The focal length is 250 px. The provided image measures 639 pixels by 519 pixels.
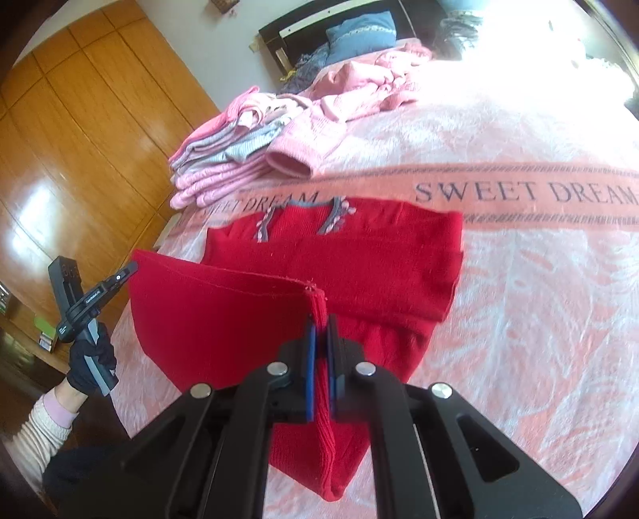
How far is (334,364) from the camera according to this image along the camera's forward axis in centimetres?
8.2

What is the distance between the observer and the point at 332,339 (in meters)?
0.096

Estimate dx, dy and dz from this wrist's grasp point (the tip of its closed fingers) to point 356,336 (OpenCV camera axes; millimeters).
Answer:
(34, 39, 108)

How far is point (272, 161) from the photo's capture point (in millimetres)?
484

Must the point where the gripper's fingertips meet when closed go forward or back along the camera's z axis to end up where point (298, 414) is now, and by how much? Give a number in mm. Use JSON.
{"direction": "back", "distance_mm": 65}

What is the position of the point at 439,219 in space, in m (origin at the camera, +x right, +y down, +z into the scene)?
(0.134, -0.047, 0.250)

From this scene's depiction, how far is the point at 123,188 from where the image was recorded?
4.133 ft

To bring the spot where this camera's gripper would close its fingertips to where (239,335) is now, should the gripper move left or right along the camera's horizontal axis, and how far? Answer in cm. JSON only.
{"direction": "left", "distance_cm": 6.0}

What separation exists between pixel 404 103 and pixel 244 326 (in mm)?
645

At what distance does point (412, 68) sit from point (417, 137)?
0.526 meters

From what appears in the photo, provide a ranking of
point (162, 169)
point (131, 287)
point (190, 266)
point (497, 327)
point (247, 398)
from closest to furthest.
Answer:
1. point (247, 398)
2. point (497, 327)
3. point (190, 266)
4. point (131, 287)
5. point (162, 169)

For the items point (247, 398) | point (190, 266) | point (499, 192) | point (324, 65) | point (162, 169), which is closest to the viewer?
point (247, 398)

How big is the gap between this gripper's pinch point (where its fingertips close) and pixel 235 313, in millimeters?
76

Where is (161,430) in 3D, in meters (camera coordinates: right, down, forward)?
(-0.046, 0.049, 0.046)

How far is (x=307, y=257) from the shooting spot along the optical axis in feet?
1.055

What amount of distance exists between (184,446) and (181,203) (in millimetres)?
733

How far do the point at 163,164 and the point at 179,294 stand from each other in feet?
6.184

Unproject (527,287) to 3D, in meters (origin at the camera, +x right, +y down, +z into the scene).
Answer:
(0.206, 0.026, 0.179)

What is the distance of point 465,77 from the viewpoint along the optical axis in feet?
1.667

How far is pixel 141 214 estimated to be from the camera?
4.630 feet

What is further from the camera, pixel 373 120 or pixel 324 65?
pixel 324 65

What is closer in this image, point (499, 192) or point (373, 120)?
point (499, 192)

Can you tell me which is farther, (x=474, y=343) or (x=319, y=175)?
(x=319, y=175)

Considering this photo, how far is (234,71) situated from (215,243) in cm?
196.4

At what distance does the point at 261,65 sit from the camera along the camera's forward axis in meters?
1.412

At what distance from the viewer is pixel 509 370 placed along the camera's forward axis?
15.0 cm

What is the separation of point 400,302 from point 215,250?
34.6 cm
